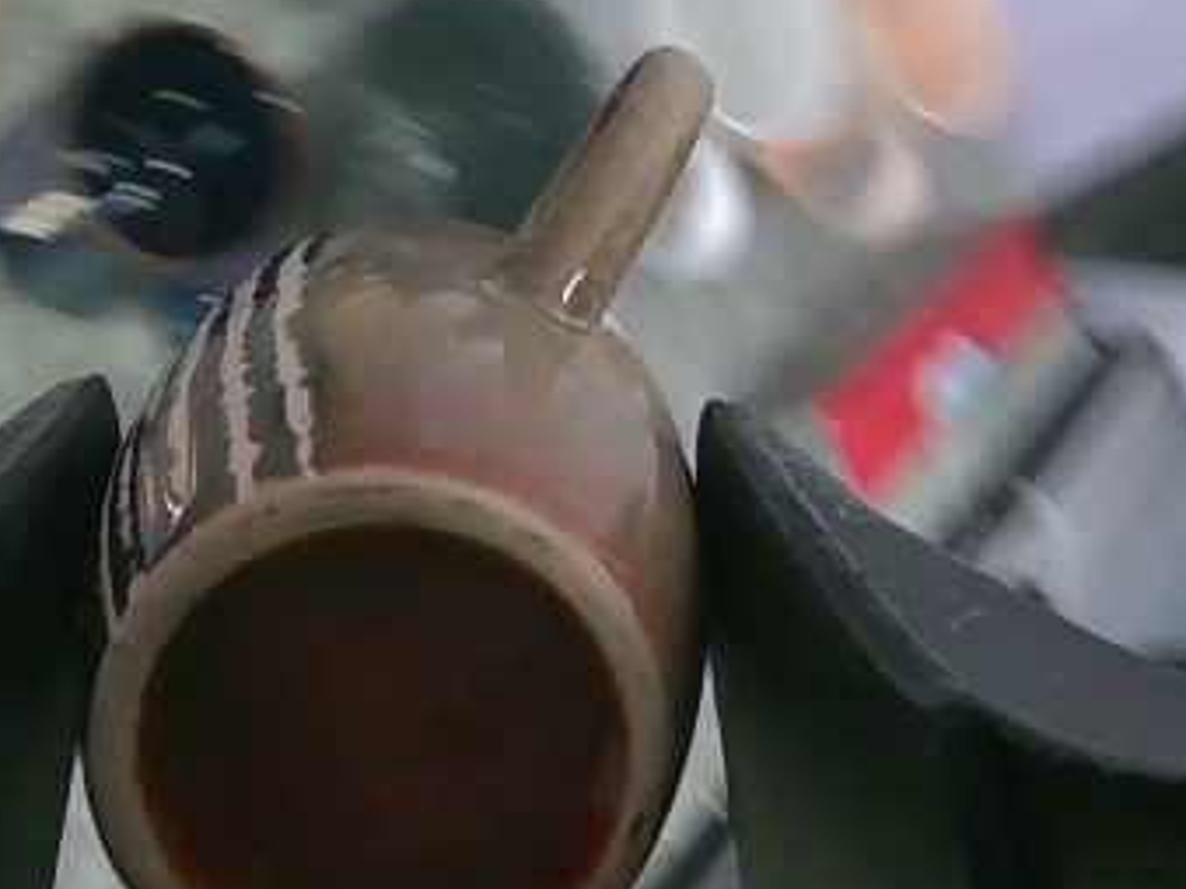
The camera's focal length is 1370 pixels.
Q: What would you say the width of the handle at 582,236 is?
A. 0.023 m
B. 0.011 m
A: B
Q: How far does the camera sit from the handle at 582,236?
A. 0.200 m
B. 0.130 m
A: B
Q: How far from the mug at 400,673 is the handle at 582,236?
A. 0.046 m
B. 0.013 m
C. 0.030 m
D. 0.020 m
A: A
Q: Where along the depth axis is the mug at 400,673, counting from the camera?
A. 0.365 m
B. 0.193 m
C. 0.102 m
A: C
